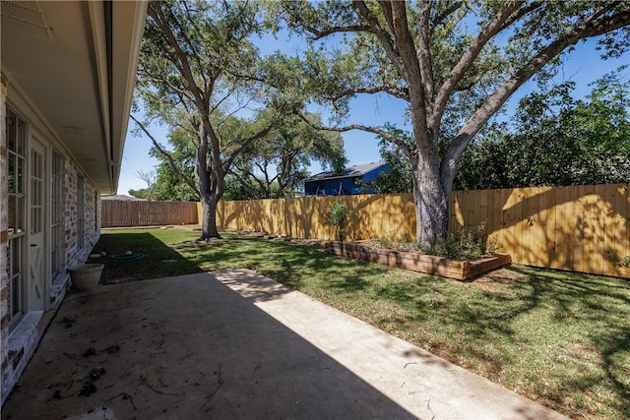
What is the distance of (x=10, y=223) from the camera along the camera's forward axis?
2617 mm

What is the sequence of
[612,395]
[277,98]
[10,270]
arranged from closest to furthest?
[612,395] → [10,270] → [277,98]

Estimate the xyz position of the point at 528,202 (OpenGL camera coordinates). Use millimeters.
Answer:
(4195, 155, -5754)

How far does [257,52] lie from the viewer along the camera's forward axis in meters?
9.83

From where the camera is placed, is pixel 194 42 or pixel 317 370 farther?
pixel 194 42

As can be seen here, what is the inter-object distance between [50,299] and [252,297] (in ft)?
7.86

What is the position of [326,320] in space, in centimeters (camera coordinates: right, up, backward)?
(13, -128, -340)

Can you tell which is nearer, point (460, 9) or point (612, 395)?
point (612, 395)

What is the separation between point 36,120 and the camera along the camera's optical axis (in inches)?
125

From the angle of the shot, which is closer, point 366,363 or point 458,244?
point 366,363

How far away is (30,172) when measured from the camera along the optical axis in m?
3.05

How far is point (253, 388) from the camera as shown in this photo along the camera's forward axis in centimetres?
212

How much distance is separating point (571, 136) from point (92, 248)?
12878 mm

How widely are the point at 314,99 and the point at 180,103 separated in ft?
23.3

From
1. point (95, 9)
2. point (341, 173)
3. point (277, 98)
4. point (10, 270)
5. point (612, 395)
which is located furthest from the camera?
point (341, 173)

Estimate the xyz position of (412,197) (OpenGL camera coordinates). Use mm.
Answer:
(2514, 328, -7504)

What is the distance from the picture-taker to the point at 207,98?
386 inches

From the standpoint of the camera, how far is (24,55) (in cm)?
195

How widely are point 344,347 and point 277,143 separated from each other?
19.9 meters

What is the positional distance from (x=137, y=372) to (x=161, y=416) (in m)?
0.67

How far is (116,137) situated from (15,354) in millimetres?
2949

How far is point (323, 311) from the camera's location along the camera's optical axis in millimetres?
3691

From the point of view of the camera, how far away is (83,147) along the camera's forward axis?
189 inches
